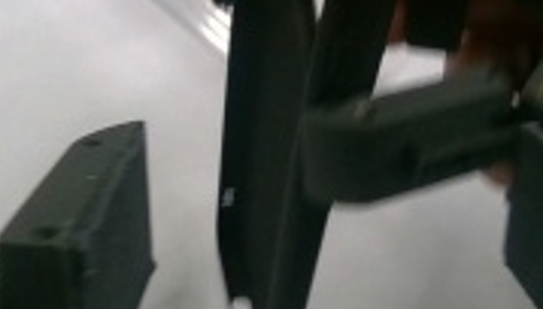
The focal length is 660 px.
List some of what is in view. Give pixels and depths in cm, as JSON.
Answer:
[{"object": "case", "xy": [274, 131], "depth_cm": 18.8}]

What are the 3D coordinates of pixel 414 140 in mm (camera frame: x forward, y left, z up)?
(123, -27, 3)

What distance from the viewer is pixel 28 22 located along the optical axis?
0.302 meters

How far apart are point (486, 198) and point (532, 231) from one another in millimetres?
302

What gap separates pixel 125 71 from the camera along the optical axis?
313mm

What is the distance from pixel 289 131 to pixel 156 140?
0.133 metres

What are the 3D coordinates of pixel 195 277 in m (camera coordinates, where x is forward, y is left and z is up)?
(0.261, 0.030, -0.049)

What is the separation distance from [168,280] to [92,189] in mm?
179

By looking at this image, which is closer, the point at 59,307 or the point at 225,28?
the point at 59,307

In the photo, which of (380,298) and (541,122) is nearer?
(541,122)

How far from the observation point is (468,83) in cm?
12.8

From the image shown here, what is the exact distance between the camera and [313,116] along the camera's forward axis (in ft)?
0.398

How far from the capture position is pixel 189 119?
1.029 feet

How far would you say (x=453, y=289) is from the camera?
1.084ft

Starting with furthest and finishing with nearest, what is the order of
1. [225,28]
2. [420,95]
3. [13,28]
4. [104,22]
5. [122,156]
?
1. [225,28]
2. [104,22]
3. [13,28]
4. [420,95]
5. [122,156]

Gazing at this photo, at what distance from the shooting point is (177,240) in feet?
0.882

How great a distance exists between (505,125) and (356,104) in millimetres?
33

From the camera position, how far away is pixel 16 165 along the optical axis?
25.4 cm
